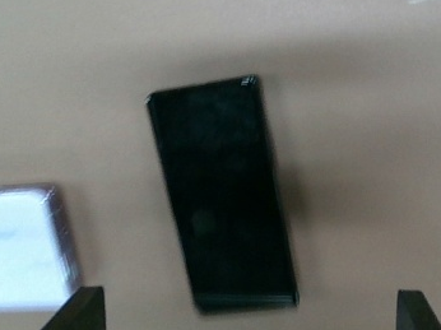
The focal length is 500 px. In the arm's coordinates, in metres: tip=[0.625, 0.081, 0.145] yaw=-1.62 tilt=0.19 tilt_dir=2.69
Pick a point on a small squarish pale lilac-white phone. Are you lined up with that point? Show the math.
Small squarish pale lilac-white phone: pixel (9, 246)
Going straight down, the gripper lands at: (284, 148)
Offset right in the image ≈ -0.188 m
Offset up in the image ≈ -0.066 m
Image right, in the arm's axes = (cos(yaw), sin(yaw)) = (cos(-1.62), sin(-1.62)) = (-0.049, -0.999)
Image up, in the arm's axes = (-sin(yaw), cos(yaw)) = (0.999, -0.049)
Move = offset right × image right + offset up × image up = -0.188 × (-0.049, -0.999) + (-0.066) × (0.999, -0.049) = (-0.057, 0.191) m
Goal = tip + move = (0.625, 0.081) + (-0.057, 0.191) = (0.568, 0.272) m
Length of the move = √((-0.057)² + 0.191²) = 0.199 m
Lined up (within 0.02 m)? 0.199 ≥ 0.02, so no
